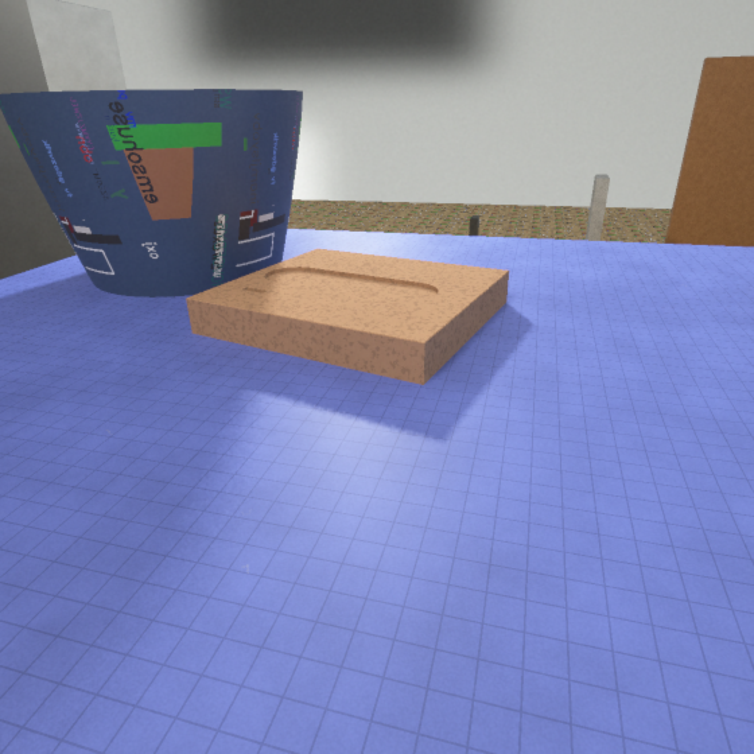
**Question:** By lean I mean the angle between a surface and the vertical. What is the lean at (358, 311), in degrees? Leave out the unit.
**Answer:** 90

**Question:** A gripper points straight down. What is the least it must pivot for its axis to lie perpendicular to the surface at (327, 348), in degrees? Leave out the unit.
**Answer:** 90

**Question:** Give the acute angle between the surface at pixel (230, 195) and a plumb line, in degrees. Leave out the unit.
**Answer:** 13

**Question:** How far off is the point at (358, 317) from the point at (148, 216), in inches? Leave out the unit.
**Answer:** 8

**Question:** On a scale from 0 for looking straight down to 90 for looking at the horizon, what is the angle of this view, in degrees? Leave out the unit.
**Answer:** 64

